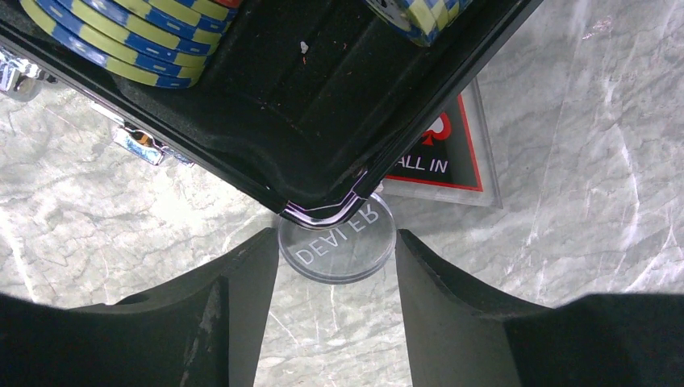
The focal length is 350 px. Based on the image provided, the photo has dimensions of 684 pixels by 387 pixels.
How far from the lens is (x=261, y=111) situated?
0.368 feet

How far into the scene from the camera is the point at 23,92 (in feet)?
0.305

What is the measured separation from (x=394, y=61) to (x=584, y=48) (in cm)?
7.3

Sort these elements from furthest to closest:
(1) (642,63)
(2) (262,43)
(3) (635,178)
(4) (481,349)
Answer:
(3) (635,178)
(1) (642,63)
(2) (262,43)
(4) (481,349)

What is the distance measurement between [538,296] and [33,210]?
23.3 cm

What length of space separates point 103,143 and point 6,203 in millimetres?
54

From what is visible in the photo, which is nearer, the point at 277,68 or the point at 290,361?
the point at 277,68

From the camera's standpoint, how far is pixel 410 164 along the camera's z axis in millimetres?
137

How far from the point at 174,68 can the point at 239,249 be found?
0.058 m

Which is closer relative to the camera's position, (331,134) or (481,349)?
(481,349)

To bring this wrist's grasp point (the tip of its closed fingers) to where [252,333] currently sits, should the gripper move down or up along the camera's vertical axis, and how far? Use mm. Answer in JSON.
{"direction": "down", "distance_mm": 26}

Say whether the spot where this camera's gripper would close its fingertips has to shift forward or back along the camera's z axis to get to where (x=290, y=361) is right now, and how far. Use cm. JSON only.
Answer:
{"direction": "forward", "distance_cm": 4.3}

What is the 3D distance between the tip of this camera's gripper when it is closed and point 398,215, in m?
0.029

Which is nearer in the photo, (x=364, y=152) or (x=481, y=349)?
(x=481, y=349)

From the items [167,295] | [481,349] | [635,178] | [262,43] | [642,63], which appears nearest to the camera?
[481,349]

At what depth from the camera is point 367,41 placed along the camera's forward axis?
0.353ft

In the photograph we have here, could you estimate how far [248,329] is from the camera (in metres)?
0.107

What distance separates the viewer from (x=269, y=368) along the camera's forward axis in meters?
0.195

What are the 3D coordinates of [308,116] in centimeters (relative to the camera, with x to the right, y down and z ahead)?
(-1.4, -2.6, 11.9)

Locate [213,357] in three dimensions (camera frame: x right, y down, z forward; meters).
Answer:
(-0.031, 0.038, 0.080)

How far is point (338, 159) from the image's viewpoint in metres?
0.109

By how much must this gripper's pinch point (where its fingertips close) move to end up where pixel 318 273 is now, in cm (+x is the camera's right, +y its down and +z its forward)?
(-0.8, 1.7, 0.5)

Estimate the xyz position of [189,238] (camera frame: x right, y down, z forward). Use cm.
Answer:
(-7.0, 2.0, 15.3)

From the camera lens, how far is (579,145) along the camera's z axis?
138mm

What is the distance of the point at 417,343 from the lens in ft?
0.325

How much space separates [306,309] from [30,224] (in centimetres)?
12.6
